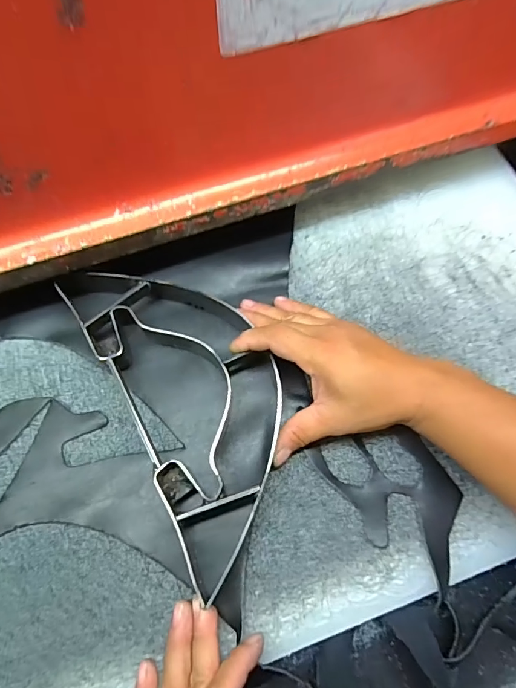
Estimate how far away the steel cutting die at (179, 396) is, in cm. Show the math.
Edge pixels: (66, 278), (215, 601)
Real size ≈ 27.7 cm
Apparent size = √((215 − 66)² + (601 − 278)²) = 356 px
Focal length ≈ 430 px
Distance = focal length × real size / apparent size = 430 × 27.7 / 356 = 33.5 cm
